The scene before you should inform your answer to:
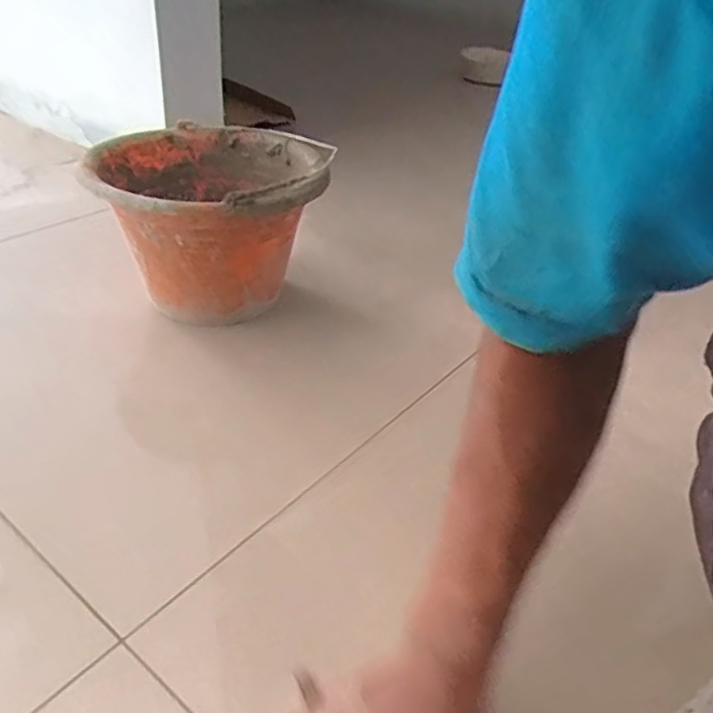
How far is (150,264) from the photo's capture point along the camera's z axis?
61.1 cm

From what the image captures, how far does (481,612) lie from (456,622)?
0.62 inches

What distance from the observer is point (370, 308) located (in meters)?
0.818

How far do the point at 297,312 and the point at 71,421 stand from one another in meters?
0.286

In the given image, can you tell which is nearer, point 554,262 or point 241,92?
point 554,262

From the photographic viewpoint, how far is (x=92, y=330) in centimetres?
66.6

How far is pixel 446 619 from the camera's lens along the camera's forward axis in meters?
0.345

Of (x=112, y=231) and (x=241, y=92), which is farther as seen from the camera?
(x=241, y=92)

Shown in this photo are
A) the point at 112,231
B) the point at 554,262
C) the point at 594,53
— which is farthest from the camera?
the point at 112,231

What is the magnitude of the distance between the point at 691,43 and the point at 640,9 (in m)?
0.021

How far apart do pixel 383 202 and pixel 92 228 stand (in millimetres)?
345

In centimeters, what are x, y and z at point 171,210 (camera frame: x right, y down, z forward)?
(-16.5, -13.1, 56.7)

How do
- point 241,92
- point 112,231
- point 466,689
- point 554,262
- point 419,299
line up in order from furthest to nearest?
point 241,92 > point 419,299 > point 112,231 > point 466,689 > point 554,262

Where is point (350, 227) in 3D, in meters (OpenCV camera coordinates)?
(-0.007, -0.154, 0.754)

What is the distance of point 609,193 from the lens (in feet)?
0.766

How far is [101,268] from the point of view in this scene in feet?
2.029

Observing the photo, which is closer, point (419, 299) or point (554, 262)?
point (554, 262)

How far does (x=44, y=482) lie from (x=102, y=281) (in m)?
0.273

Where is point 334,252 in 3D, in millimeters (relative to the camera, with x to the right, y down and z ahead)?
(-26, -124, 753)

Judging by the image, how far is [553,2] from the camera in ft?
0.731

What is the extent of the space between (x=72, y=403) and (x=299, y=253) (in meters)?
0.303

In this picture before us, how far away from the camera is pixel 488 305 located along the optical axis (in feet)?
1.142

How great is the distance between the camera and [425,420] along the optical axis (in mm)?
581
